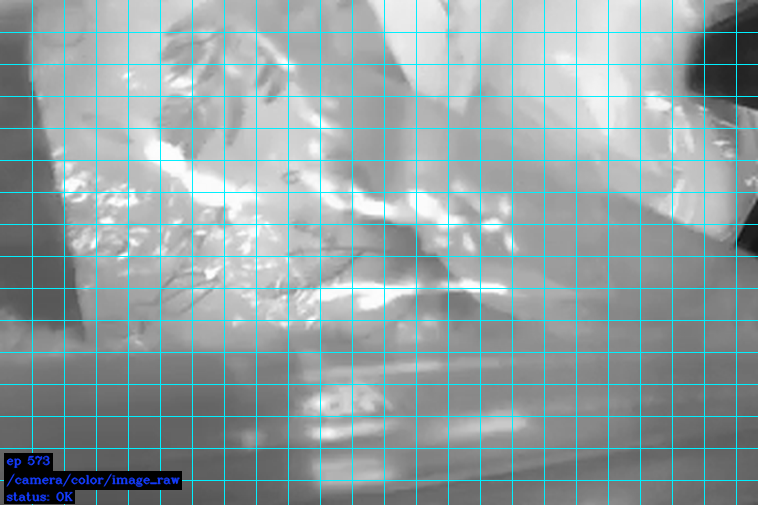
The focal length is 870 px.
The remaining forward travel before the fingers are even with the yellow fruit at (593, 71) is 54mm.
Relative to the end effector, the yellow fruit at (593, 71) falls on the right.
